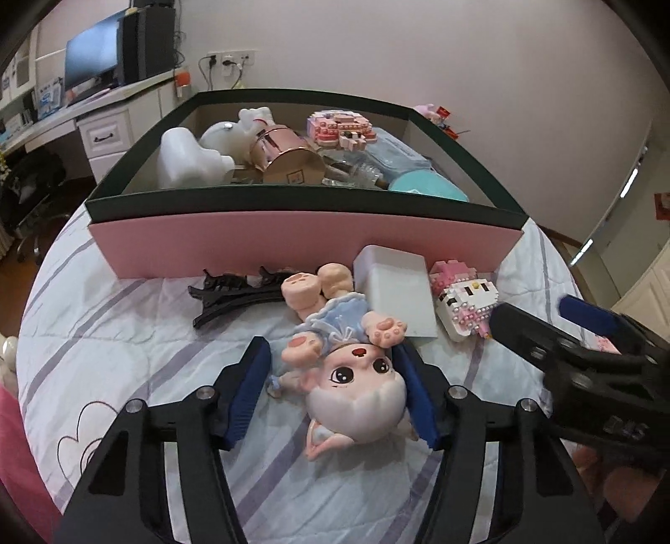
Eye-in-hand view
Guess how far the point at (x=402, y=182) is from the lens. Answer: Estimated at 16.7 cm.
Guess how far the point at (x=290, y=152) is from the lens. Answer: Estimated at 15.4 cm.
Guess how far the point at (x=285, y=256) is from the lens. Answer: Estimated at 13.4 cm.
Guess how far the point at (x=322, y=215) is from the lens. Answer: Estimated at 11.8 cm.
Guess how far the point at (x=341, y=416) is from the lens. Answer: Estimated at 7.9 cm.
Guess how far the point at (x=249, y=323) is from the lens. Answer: Estimated at 12.4 cm.
